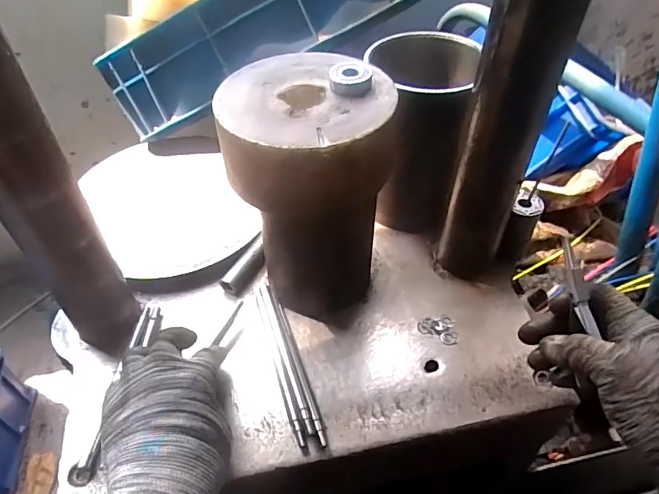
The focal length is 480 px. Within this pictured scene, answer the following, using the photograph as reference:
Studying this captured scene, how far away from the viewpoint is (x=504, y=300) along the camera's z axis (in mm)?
516

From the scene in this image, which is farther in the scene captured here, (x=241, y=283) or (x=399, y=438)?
(x=241, y=283)

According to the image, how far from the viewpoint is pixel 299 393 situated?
43.3 centimetres

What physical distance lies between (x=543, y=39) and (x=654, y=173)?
0.744 ft

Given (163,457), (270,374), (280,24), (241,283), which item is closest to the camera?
(163,457)

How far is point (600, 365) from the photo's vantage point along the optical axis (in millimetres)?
332

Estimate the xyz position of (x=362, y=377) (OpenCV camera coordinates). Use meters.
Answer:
(0.031, 0.124, 0.459)

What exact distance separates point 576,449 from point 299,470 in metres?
0.407

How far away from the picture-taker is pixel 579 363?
13.68 inches

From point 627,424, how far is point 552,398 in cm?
12.2

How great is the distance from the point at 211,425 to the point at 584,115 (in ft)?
2.047

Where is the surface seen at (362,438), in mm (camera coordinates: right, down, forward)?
(28, 167, 419)

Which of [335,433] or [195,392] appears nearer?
[195,392]

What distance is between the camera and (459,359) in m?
0.473

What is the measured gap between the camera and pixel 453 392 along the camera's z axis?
449 millimetres

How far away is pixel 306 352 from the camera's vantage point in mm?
474

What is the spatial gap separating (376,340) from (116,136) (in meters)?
0.751

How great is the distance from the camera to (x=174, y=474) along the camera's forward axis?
320mm

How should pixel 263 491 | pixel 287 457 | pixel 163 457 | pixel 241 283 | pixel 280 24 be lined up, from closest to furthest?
pixel 163 457
pixel 287 457
pixel 241 283
pixel 280 24
pixel 263 491

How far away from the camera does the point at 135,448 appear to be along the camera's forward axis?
33.0 centimetres

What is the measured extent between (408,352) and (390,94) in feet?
0.799

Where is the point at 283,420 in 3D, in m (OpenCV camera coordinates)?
(-0.042, 0.156, 0.430)
